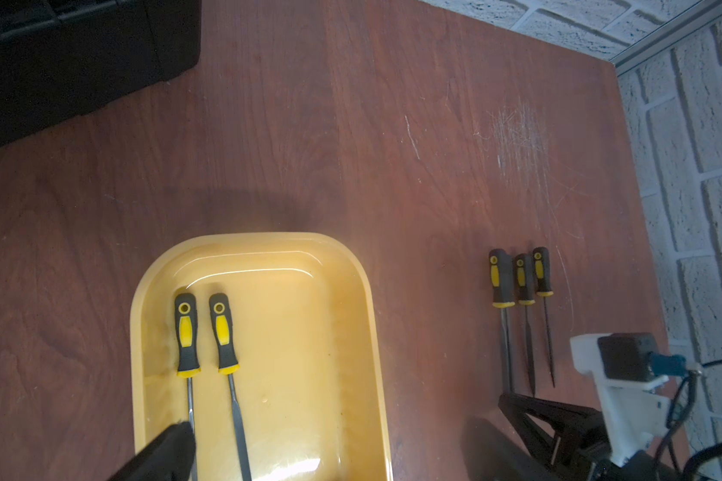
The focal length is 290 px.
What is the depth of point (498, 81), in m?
0.435
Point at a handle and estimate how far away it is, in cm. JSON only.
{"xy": [220, 308], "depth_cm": 24.5}
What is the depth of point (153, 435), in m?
0.190
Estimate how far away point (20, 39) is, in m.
0.151
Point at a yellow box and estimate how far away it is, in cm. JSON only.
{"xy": [292, 281], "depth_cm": 27.9}
